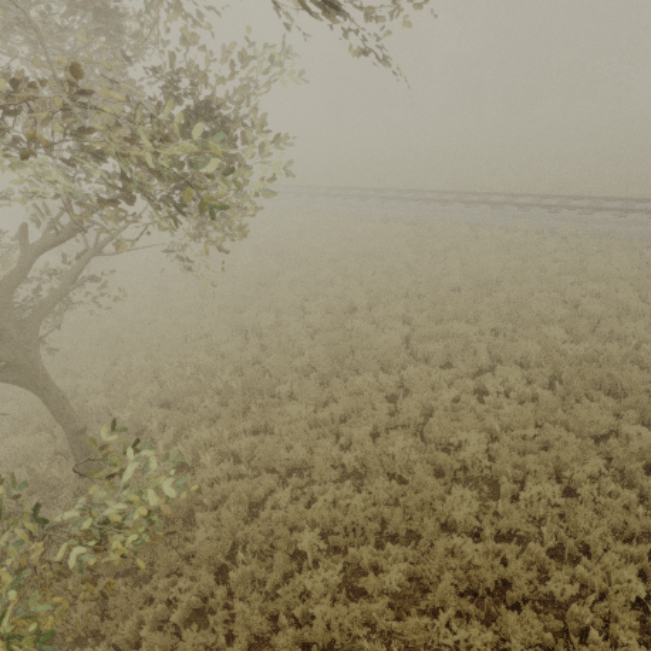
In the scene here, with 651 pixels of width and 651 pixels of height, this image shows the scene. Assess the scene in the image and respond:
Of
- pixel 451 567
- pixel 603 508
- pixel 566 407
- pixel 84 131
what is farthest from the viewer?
pixel 566 407

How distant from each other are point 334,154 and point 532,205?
25.8 meters

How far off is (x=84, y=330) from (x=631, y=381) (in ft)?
52.6

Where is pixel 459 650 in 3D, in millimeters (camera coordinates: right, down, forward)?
(1787, 4330, 5709)

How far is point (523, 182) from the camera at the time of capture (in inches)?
917

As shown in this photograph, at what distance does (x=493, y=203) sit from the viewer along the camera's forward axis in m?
21.0

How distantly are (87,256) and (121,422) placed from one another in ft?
12.8

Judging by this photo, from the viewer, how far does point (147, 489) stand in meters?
5.47

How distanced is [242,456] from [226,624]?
3.79 m

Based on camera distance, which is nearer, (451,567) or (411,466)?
(451,567)

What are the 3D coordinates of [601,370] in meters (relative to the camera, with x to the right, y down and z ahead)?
(5.85, 0.97, 9.42)

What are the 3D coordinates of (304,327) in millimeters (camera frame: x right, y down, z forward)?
(-607, 114, 13680)

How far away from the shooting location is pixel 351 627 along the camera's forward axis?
5.66 metres

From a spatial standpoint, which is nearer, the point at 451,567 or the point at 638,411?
the point at 451,567

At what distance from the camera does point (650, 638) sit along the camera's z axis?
5.51 m

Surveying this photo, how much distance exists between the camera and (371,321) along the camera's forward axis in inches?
557

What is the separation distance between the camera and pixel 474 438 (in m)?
8.24

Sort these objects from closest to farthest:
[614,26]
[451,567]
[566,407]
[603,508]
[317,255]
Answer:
[451,567] → [603,508] → [566,407] → [317,255] → [614,26]

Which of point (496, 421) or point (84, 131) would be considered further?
point (496, 421)

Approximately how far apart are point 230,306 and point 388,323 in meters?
5.77

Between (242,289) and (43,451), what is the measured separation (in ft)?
28.4

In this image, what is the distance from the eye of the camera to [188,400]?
11.2m
